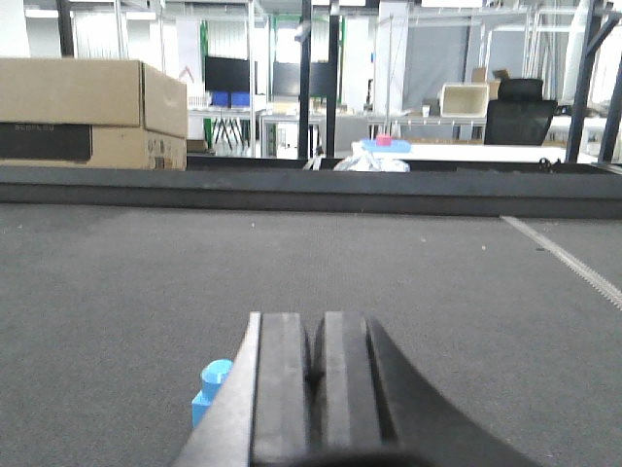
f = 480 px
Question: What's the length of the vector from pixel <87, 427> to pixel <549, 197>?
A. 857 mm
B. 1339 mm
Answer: A

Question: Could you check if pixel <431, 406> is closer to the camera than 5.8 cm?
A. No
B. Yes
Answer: A

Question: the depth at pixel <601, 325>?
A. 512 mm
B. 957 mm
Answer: A

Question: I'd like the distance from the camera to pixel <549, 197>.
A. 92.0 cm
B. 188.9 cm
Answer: A

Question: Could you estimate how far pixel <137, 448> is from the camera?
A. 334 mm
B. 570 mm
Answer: A

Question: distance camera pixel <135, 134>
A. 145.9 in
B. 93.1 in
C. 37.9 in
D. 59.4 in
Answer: C

